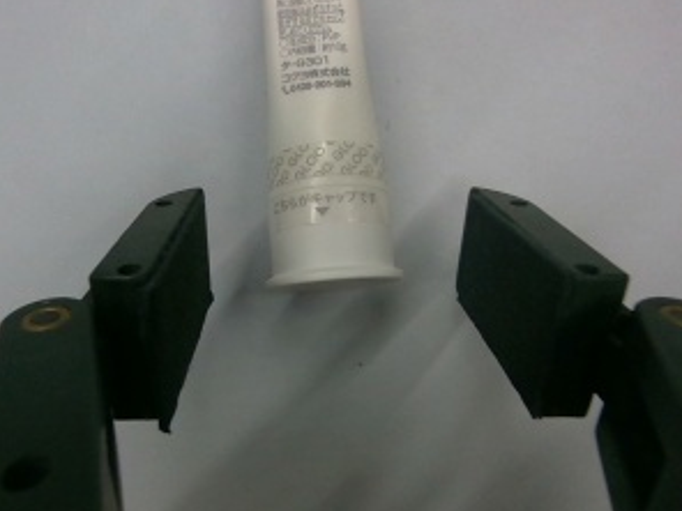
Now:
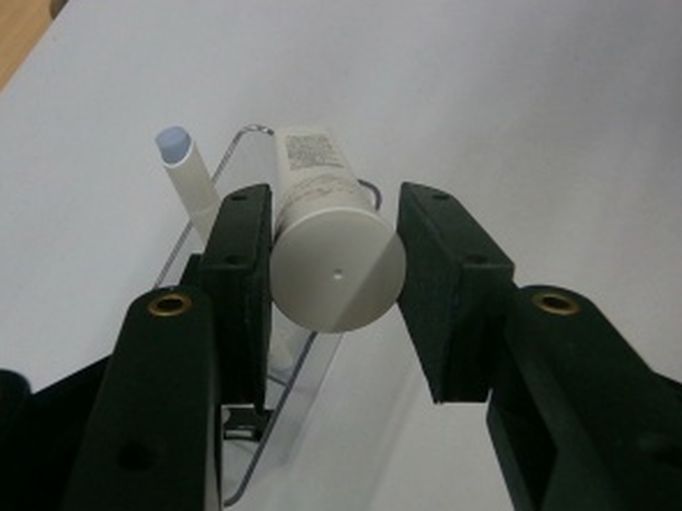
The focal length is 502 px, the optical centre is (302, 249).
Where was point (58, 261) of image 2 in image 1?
out of view
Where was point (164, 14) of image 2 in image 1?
out of view
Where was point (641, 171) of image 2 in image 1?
out of view
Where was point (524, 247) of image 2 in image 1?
out of view
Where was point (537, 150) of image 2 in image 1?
out of view
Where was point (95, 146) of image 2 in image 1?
out of view
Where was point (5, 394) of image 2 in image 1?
on the gripper
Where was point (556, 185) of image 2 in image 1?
out of view
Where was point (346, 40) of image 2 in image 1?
out of view
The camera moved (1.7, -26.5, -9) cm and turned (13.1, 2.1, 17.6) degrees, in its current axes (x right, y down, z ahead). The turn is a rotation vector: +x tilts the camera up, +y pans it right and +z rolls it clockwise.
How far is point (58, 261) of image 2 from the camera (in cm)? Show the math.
In image 1: out of view, so can't triangulate
Estimated depth ≈ 30.7 cm
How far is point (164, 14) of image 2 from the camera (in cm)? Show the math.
In image 1: out of view, so can't triangulate
Estimated depth ≈ 35.3 cm
